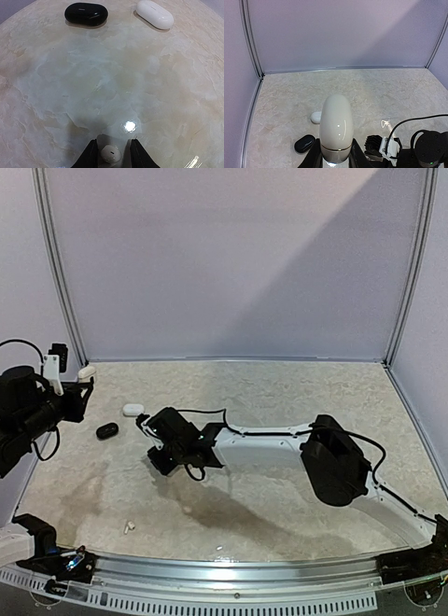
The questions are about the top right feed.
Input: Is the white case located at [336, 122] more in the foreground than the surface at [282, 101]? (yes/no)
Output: yes
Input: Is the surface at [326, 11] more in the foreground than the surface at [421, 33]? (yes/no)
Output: yes
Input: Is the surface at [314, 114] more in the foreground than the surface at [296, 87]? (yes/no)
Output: yes
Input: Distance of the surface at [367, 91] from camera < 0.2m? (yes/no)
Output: no
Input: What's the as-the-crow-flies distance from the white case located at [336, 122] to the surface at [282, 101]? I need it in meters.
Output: 0.401m
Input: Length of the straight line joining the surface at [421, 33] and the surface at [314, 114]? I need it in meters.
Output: 0.778m
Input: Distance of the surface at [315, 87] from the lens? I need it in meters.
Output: 0.492m
